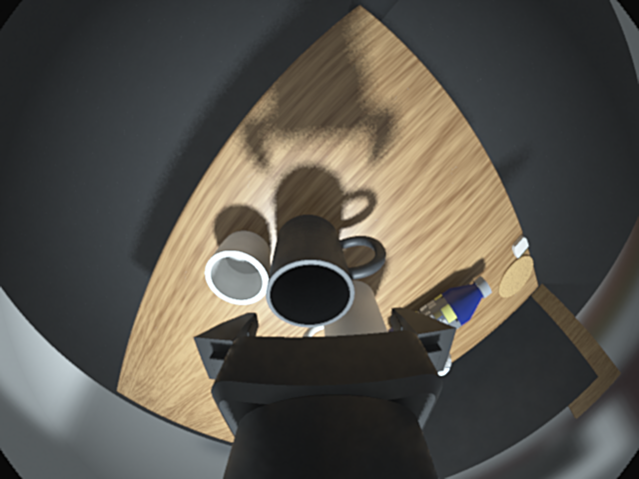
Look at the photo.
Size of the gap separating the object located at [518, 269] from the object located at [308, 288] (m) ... 0.262 m
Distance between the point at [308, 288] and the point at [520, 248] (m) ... 0.325 m
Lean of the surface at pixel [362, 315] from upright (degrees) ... 0°
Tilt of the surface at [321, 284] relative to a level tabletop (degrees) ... 90°
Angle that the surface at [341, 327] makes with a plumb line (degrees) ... 0°
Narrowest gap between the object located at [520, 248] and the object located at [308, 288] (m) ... 0.244 m
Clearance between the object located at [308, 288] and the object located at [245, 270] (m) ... 0.005 m
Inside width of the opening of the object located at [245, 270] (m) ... 0.053 m
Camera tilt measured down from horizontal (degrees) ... 63°
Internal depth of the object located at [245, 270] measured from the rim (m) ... 0.043 m
